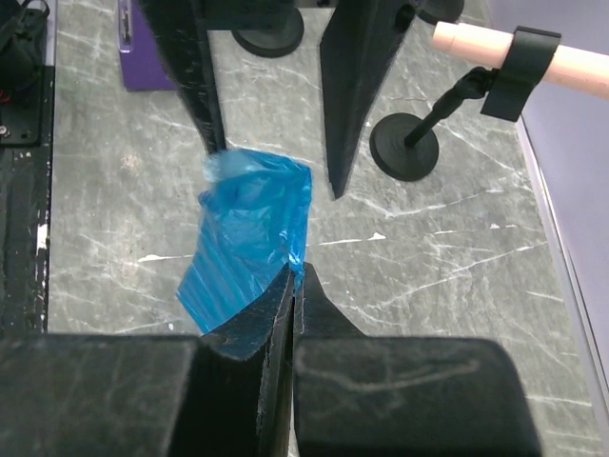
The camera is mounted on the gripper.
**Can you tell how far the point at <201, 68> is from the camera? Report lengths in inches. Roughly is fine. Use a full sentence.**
From where the picture was taken, the point at <201, 68> is about 5 inches away.

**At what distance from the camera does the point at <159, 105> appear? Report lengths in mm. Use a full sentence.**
Measured from the camera, the point at <159, 105> is 517 millimetres away.

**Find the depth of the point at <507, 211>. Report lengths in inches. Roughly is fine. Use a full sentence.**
The distance between the lens and the point at <507, 211> is 23 inches.

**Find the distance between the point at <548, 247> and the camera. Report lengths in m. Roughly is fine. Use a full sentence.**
Looking through the camera, the point at <548, 247> is about 0.59 metres away.

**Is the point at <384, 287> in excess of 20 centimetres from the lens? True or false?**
true

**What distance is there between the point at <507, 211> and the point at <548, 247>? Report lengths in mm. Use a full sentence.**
The distance of the point at <507, 211> from the point at <548, 247> is about 87 millimetres.

